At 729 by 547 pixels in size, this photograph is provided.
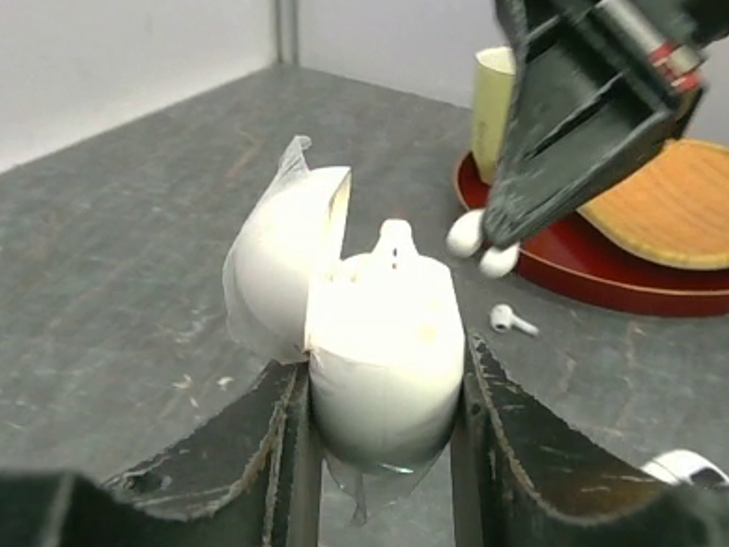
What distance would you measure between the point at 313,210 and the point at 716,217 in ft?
1.831

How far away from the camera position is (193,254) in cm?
56.3

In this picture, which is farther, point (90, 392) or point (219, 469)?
point (90, 392)

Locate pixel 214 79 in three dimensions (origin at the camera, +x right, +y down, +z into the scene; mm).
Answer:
(-183, -237, 896)

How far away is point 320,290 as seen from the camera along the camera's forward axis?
0.387ft

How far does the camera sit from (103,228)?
592mm

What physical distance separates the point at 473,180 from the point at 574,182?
379mm

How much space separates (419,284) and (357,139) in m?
0.644

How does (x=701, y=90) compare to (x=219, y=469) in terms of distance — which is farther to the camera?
(x=701, y=90)

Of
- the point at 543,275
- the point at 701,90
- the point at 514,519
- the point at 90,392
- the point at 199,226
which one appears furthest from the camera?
the point at 199,226

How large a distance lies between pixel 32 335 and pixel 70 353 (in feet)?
0.116

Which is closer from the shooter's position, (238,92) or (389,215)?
(389,215)

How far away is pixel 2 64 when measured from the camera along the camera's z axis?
673 mm

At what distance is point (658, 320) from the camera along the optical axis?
19.95 inches

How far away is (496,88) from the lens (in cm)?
59.4

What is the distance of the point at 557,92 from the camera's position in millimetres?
283

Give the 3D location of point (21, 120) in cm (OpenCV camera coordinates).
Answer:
(-32.6, -14.6, 70.7)

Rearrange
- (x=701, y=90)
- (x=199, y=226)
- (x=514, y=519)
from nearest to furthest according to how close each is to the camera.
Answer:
(x=514, y=519) → (x=701, y=90) → (x=199, y=226)

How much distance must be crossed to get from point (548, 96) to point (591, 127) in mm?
21

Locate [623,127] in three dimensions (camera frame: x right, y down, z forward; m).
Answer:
(0.099, -0.056, 0.273)

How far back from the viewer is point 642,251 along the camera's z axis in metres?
0.524

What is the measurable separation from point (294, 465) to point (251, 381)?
365 mm

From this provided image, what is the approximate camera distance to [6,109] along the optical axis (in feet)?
2.265
